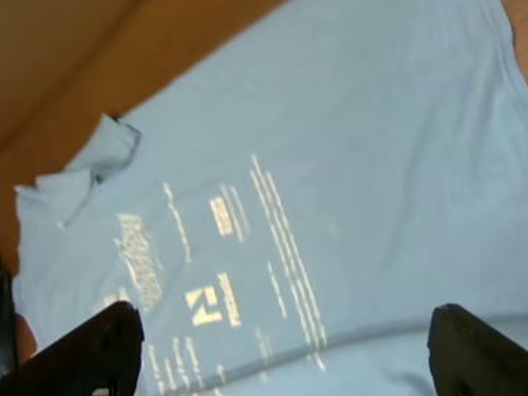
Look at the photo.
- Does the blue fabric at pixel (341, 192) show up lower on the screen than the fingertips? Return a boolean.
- false
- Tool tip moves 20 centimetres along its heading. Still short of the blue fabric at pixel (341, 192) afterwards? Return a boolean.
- true
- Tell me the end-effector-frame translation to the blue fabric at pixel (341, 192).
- right by 5.2 centimetres, then down by 13.0 centimetres, then forward by 30.2 centimetres
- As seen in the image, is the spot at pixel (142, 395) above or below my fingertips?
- below
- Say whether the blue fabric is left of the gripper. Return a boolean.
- false
